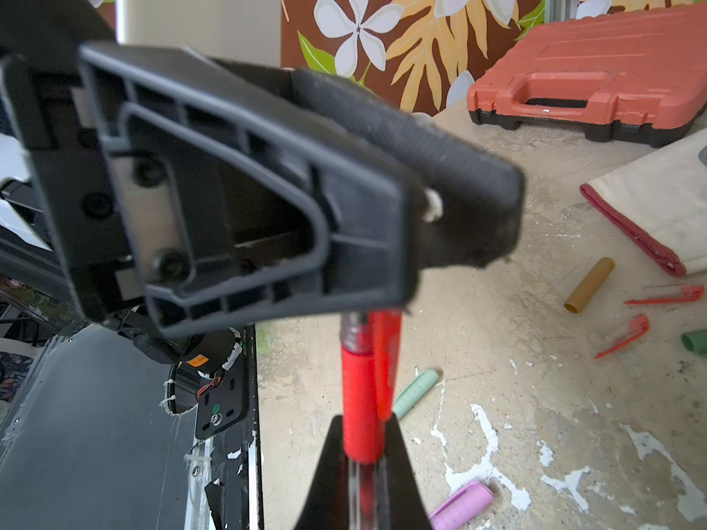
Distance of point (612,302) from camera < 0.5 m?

yes

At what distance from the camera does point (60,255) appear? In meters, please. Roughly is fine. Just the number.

0.08

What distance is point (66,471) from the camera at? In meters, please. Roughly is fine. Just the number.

0.44

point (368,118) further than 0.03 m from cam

yes

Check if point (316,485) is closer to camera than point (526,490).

yes

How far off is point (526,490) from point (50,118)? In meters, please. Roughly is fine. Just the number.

0.31

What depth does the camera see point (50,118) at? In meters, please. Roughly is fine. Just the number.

0.07

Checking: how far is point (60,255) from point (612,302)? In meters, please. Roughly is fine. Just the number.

0.36

